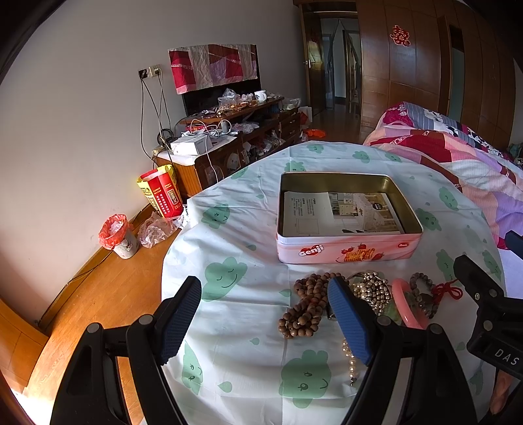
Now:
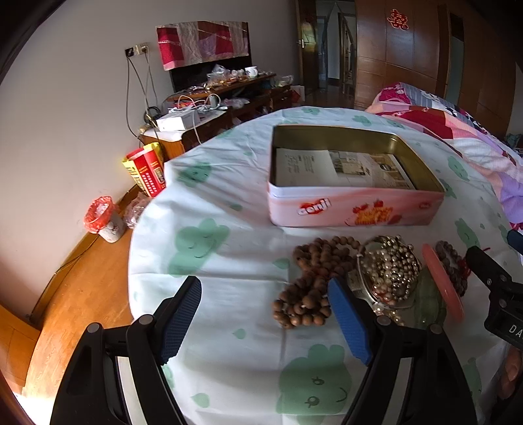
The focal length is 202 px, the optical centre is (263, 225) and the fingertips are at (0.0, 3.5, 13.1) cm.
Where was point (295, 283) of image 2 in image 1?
[293, 308]
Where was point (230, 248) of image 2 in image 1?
[248, 280]
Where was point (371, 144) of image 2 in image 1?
[366, 185]
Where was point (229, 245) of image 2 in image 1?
[247, 278]
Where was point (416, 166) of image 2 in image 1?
[403, 206]
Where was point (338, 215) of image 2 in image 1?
[330, 256]
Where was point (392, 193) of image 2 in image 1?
[374, 238]
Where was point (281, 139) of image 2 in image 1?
[288, 184]
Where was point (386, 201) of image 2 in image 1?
[369, 244]
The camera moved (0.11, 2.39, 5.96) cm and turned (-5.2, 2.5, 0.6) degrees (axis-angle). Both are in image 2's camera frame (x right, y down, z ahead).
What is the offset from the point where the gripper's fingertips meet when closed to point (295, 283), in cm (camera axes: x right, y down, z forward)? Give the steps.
In image 1: (293, 308)
Lens distortion: too large to triangulate
Depth by eye ≈ 12.4 cm
Right of the camera = (x - centre x) · depth / focal length = (295 - 263) · 12.4 / 202 = 2.0 cm
Down from the camera = (y - centre y) · depth / focal length = (283 - 225) · 12.4 / 202 = 3.6 cm
Offset = (right, down, depth) - fingertips = (2.0, 3.6, 12.4) - (0.0, 3.5, 13.1) = (2.0, 0.1, -0.7) cm
Between the fingers? maybe
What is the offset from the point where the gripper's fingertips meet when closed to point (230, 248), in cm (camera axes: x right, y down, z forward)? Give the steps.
In image 1: (248, 280)
Lens distortion: too large to triangulate
Depth by eye ≈ 16.7 cm
Right of the camera = (x - centre x) · depth / focal length = (230 - 263) · 16.7 / 202 = -2.7 cm
Down from the camera = (y - centre y) · depth / focal length = (248 - 225) · 16.7 / 202 = 1.9 cm
Offset = (right, down, depth) - fingertips = (-2.7, 1.9, 16.7) - (0.0, 3.5, 13.1) = (-2.7, -1.6, 3.6) cm
Between the fingers? no
